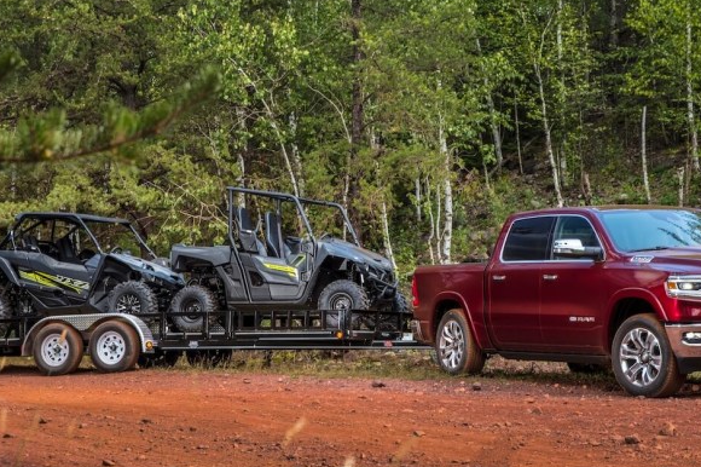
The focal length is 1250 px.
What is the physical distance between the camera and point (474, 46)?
35.3 metres

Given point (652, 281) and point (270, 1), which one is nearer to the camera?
point (652, 281)

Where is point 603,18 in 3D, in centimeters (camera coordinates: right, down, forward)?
(916, -776, 4506)

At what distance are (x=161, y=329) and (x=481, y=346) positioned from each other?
17.6 feet

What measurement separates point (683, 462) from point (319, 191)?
769 inches

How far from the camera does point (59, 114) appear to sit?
4.05 meters

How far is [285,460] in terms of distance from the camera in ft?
29.6

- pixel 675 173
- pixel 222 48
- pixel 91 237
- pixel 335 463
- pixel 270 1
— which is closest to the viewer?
pixel 335 463

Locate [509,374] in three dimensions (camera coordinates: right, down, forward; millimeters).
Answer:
(2059, 1824, 16230)

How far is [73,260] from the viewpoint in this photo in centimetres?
1997

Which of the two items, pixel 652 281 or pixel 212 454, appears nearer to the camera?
pixel 212 454

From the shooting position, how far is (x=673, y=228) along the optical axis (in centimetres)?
1388

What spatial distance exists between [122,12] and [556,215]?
18.0 m

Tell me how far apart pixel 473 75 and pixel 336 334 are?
21035 millimetres

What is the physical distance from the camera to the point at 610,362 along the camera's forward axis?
1319 cm

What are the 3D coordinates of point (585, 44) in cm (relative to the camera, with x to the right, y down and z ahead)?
(743, -598, 3938)

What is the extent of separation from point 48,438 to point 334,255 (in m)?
8.82

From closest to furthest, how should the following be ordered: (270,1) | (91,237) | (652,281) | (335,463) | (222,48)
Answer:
(335,463), (652,281), (91,237), (222,48), (270,1)

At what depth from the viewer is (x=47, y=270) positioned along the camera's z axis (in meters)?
19.6

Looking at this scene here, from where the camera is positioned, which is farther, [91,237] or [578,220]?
[91,237]

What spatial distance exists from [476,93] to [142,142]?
1195 inches

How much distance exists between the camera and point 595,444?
9533 millimetres

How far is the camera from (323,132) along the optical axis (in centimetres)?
3109
